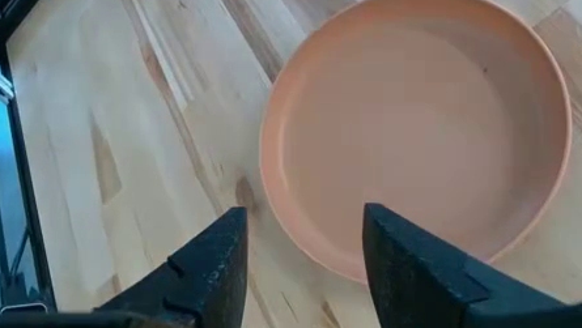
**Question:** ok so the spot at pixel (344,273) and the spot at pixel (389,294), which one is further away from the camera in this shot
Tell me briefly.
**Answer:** That would be the spot at pixel (344,273).

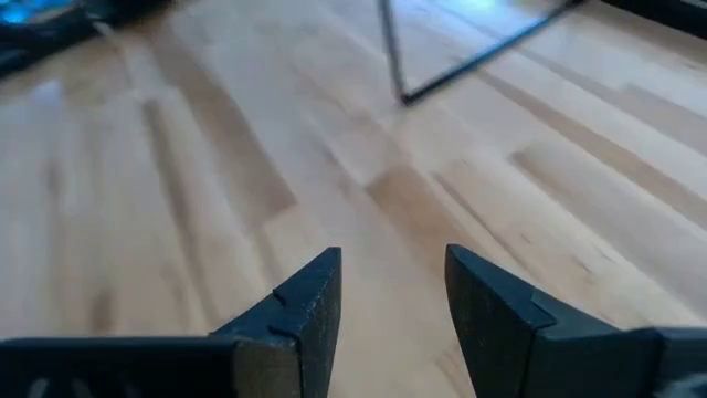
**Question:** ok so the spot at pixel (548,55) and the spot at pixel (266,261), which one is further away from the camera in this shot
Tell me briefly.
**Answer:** That would be the spot at pixel (548,55).

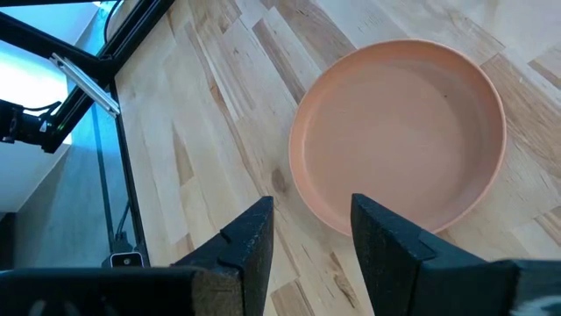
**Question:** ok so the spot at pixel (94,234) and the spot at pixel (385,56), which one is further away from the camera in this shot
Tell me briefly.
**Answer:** That would be the spot at pixel (94,234).

